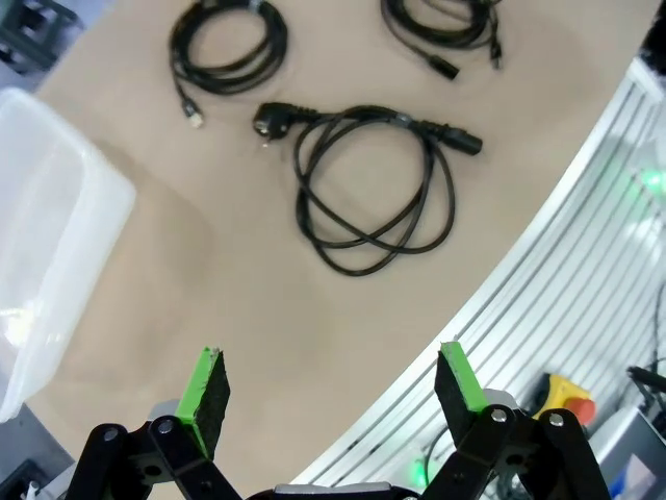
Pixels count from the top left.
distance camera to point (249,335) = 0.37 m
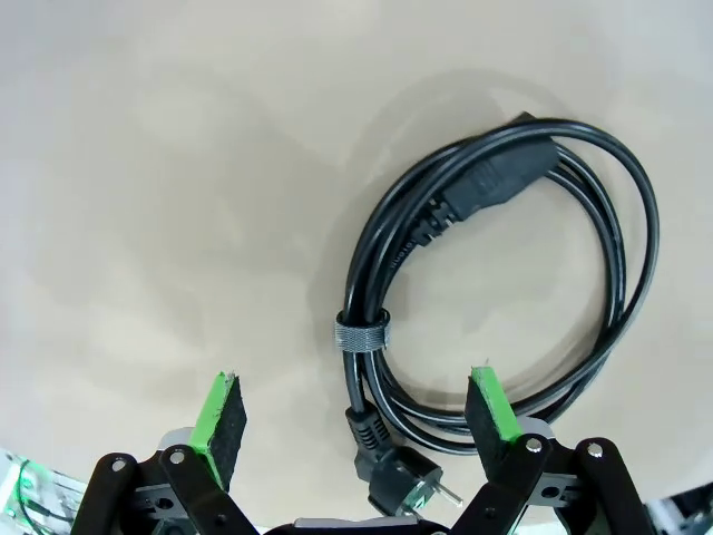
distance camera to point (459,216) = 0.13 m
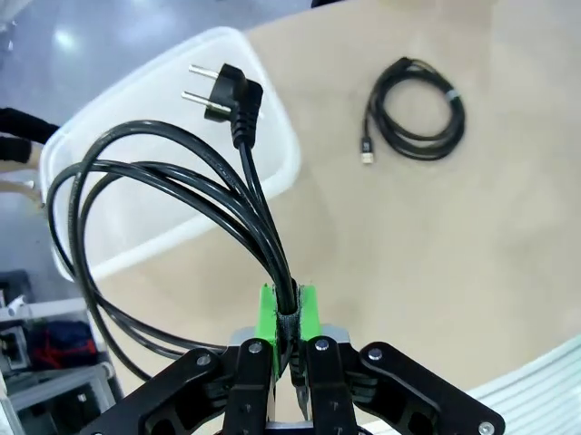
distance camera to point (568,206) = 0.35 m
